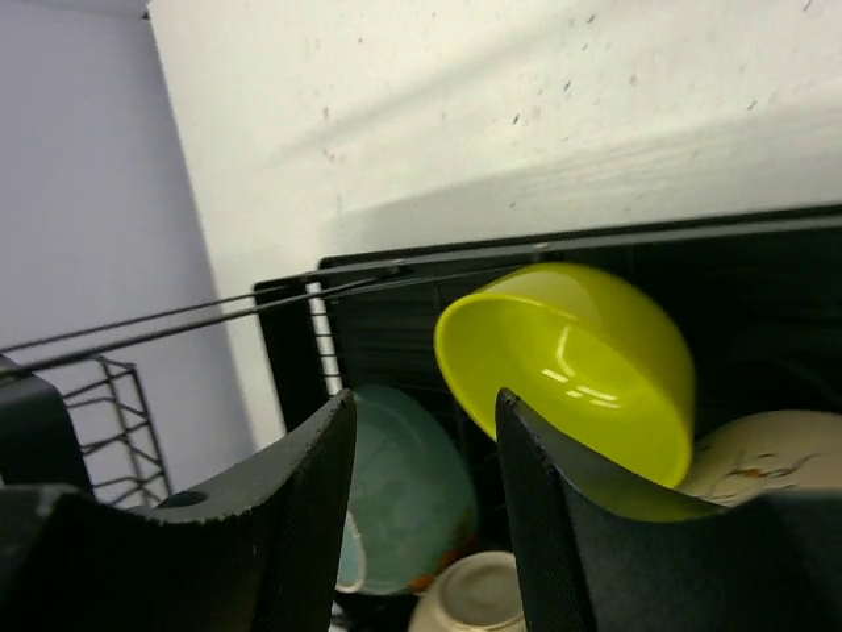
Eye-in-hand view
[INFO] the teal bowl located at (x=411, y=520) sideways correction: left: 11 mm
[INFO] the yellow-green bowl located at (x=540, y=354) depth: 247 mm
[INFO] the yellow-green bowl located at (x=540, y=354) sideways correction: right: 53 mm
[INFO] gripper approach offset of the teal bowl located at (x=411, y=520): 28 mm
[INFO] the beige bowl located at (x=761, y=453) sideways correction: right: 124 mm
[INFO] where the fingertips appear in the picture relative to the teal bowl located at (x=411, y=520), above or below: above
